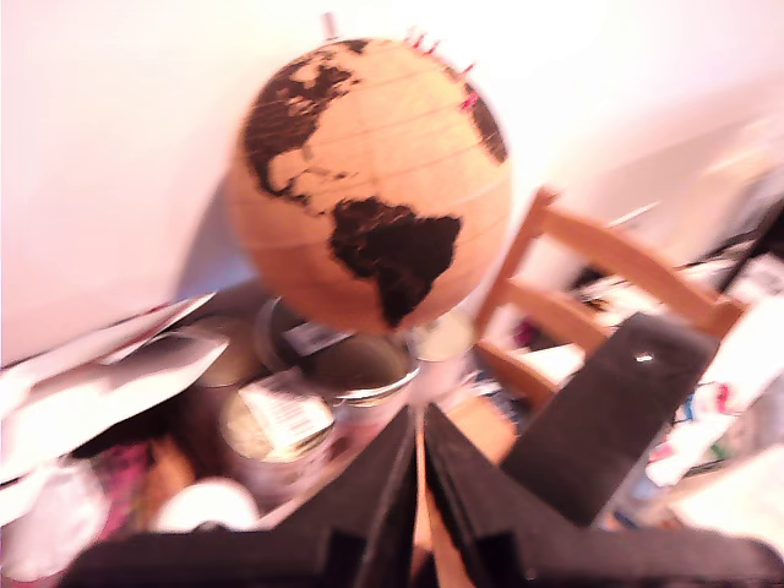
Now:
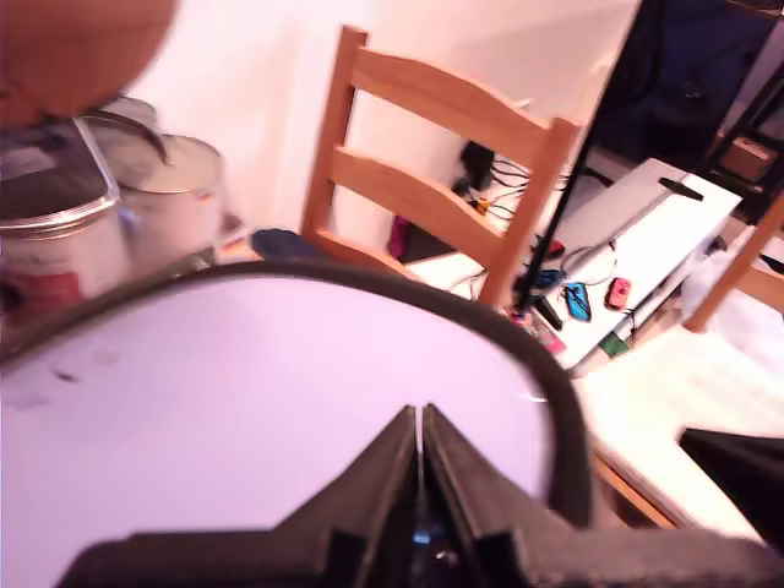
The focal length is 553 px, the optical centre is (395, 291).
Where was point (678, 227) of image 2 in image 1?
out of view
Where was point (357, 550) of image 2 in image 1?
on the gripper
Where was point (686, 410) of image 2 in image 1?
out of view
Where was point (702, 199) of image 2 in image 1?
out of view
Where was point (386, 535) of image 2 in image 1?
on the gripper
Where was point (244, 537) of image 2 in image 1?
on the gripper
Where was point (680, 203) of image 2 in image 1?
out of view
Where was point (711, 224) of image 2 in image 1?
out of view
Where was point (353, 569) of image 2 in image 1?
on the gripper
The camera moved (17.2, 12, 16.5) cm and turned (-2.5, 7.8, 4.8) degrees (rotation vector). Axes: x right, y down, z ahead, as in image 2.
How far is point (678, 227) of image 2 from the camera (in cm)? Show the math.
In image 1: out of view, so can't triangulate
Depth by eye ≈ 189.2 cm
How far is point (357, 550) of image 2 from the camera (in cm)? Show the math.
In image 1: it moves with the camera, so can't triangulate
Depth by eye ≈ 6.7 cm
